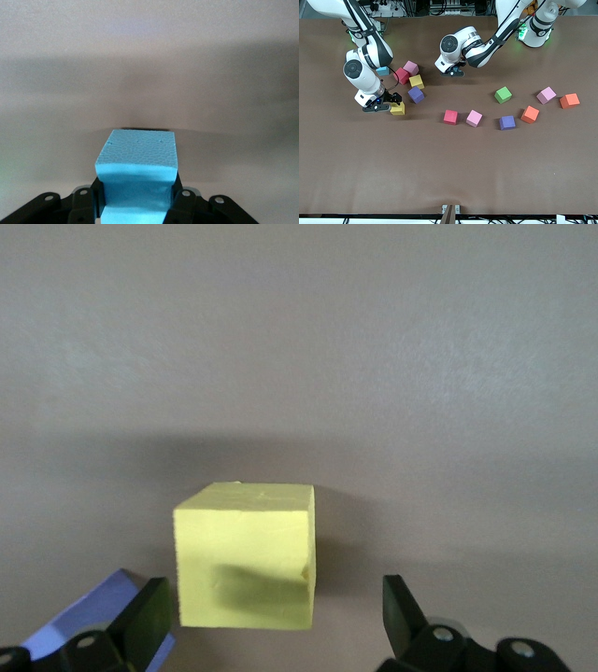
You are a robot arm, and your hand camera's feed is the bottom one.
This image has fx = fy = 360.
Input: In terms of distance from the camera, does the purple block at (104, 607) exceed the yellow block at (245, 554)? Reply YES or NO.
Output: YES
Input: What is the Euclidean distance between the yellow block at (245, 554) and the purple block at (104, 607)? Use centimetres.
Output: 11.0 cm
Input: Could you check if the spot at (259, 455) is closer to the camera than 40 cm? Reply YES or NO.
Output: YES
Input: How far apart, point to point, are the spot at (259, 455) and the spot at (400, 480)? Use centimetres.
Output: 8.6 cm
Input: Depth to the spot at (582, 292), please. Use centimetres.
Output: 19.5 cm
Input: Please determine how far apart the spot at (582, 292) and the spot at (170, 337) are. Use centimetres.
Output: 23.4 cm
Input: Report the depth value at the spot at (170, 337). Use centimetres.
Output: 21.8 cm
Input: How far do you reckon the spot at (151, 381) is from the spot at (188, 479)? Use centimetres.
Output: 6.4 cm
